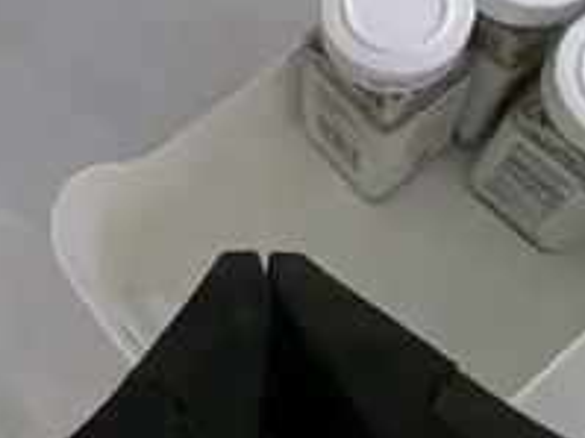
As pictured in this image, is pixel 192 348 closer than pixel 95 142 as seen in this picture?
Yes

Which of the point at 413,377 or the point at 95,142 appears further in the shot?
the point at 95,142

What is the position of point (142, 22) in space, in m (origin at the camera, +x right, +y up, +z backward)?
(-0.067, 0.087, -0.411)

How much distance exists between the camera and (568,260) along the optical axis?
1.244 ft

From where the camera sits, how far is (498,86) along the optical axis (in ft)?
1.085

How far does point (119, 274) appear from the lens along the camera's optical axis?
0.377m

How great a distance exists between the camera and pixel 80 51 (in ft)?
1.338

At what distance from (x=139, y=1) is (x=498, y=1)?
0.182m

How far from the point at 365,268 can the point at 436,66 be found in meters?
0.117

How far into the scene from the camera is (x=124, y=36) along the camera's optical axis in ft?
1.343

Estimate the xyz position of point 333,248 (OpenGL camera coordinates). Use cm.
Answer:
(1.5, -1.1, -38.0)

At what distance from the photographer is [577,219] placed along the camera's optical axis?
0.338 meters

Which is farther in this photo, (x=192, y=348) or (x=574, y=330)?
(x=574, y=330)

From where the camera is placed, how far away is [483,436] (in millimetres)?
68

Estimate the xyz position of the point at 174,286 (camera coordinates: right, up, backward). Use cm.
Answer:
(-4.7, -2.6, -37.8)

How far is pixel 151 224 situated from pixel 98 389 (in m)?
0.067

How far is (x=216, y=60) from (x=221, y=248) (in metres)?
0.084

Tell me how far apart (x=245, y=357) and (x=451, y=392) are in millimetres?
16

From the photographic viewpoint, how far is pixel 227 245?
382 millimetres

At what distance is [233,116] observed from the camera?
1.152 ft
